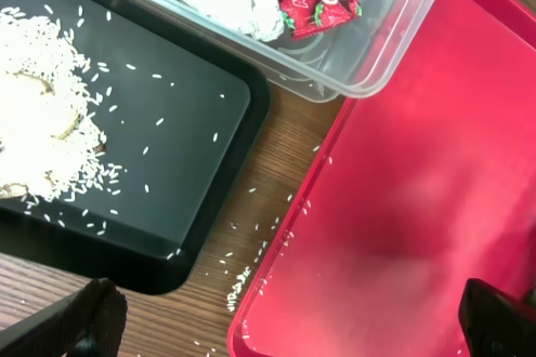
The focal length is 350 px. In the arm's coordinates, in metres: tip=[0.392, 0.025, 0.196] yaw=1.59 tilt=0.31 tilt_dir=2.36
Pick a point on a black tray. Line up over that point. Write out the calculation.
Black tray: at (195, 172)
Spot straight below the gripper: (237, 159)
Error right in the picture ~ -0.033 m
Error up in the picture ~ -0.011 m
Picture right, in the arm's axes = (cos(yaw), sin(yaw)) = (cos(1.59), sin(1.59)) = (-0.019, 1.000)
Picture up, in the arm's axes = (-sin(yaw), cos(yaw)) = (-1.000, -0.019)
Move = error right * picture right + error up * picture up = -0.033 * (-0.019, 1.000) + (-0.011) * (-1.000, -0.019) = (0.012, -0.033) m
Target = tip + move = (0.392, 0.025) + (0.012, -0.033) = (0.404, -0.008) m
Distance to move = sqrt(0.012**2 + (-0.033)**2) = 0.035 m
Lined up before the move (within 0.02 m)? 0.035 >= 0.02, so no
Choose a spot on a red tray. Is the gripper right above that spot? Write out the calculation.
Red tray: at (455, 194)
Spot straight below the gripper: (237, 159)
Error right in the picture ~ 0.213 m
Error up in the picture ~ -0.045 m
Picture right, in the arm's axes = (cos(yaw), sin(yaw)) = (cos(1.59), sin(1.59)) = (-0.019, 1.000)
Picture up, in the arm's axes = (-sin(yaw), cos(yaw)) = (-1.000, -0.019)
Move = error right * picture right + error up * picture up = 0.213 * (-0.019, 1.000) + (-0.045) * (-1.000, -0.019) = (0.041, 0.214) m
Target = tip + move = (0.392, 0.025) + (0.041, 0.214) = (0.433, 0.239) m
Distance to move = sqrt(0.041**2 + 0.214**2) = 0.218 m
Lined up (within 0.02 m)? 0.218 >= 0.02, so no
